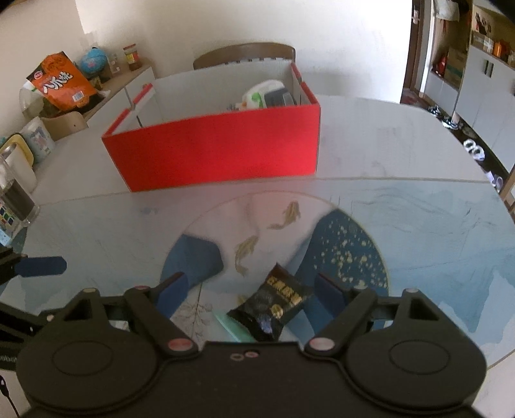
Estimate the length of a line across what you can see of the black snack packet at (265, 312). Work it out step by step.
Actual size ≈ 6.2 cm
Opposite edges: (248, 331), (296, 278)
Size in pixels = √((296 − 248)² + (331 − 278)²) = 72 px
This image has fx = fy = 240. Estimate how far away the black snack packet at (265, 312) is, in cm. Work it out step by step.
Depth = focal length × actual size ÷ size in pixels = 240 × 6.2 ÷ 72 = 20.7 cm
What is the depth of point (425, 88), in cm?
205.7
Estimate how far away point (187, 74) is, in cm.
38.2
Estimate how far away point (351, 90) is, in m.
1.044
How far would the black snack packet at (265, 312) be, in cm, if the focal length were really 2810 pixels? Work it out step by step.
Depth = focal length × actual size ÷ size in pixels = 2810 × 6.2 ÷ 72 = 242.0 cm
